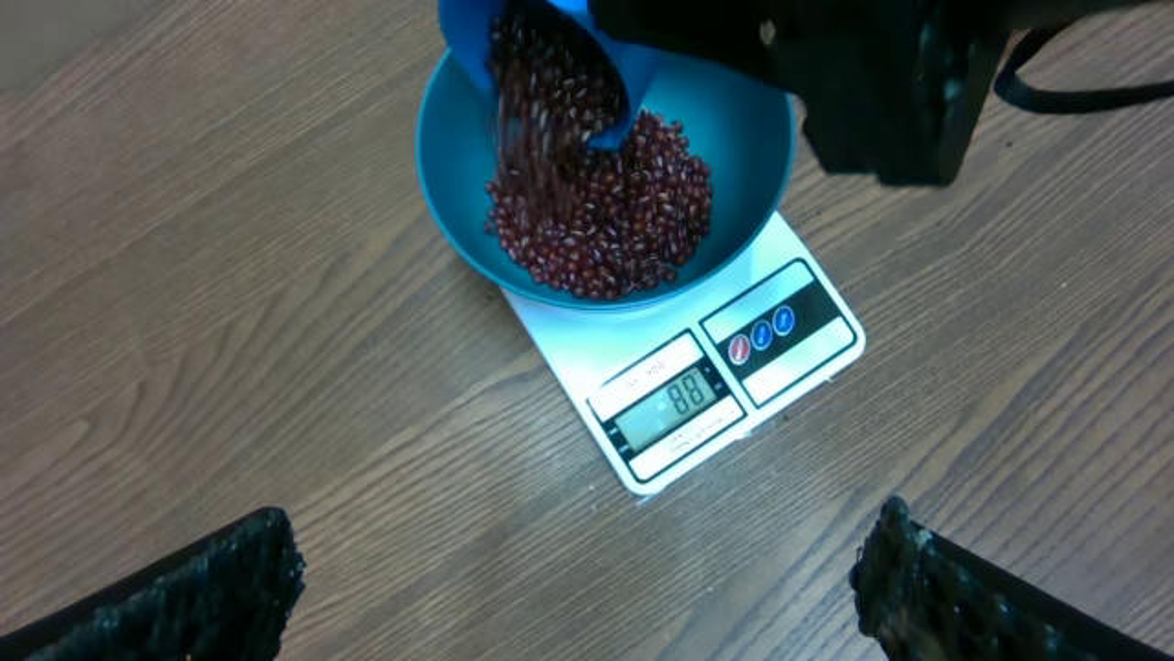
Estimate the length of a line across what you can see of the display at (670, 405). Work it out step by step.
Actual span ≈ 5.2 cm
Opposite edges: (625, 436), (706, 382)
Span in pixels = √((706 − 625)² + (436 − 382)²) = 97 px
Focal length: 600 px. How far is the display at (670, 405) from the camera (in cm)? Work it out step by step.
Distance from the camera = focal length × actual span / span in pixels = 600 × 5.2 / 97 = 32.2 cm
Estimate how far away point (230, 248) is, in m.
0.377
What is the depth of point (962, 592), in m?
0.073
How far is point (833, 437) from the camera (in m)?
0.322
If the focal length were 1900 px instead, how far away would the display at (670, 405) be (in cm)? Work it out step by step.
Distance from the camera = focal length × actual span / span in pixels = 1900 × 5.2 / 97 = 101.9 cm
